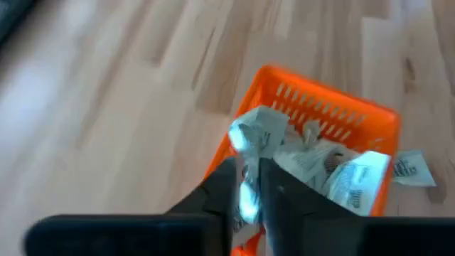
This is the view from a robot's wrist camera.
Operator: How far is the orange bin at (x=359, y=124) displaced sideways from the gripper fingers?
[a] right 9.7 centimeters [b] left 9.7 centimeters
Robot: a
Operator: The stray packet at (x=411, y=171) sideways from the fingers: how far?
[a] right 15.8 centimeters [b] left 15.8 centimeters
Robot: a
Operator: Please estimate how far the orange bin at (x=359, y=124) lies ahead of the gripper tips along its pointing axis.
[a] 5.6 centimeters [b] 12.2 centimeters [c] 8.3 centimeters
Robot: c
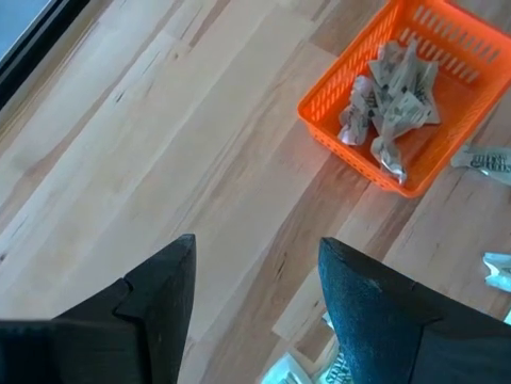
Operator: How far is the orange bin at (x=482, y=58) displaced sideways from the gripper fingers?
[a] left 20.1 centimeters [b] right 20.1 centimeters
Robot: b
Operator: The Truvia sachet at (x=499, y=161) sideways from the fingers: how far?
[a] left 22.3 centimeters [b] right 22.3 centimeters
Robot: b
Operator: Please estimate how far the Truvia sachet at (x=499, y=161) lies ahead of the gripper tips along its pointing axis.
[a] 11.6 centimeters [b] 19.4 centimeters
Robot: b
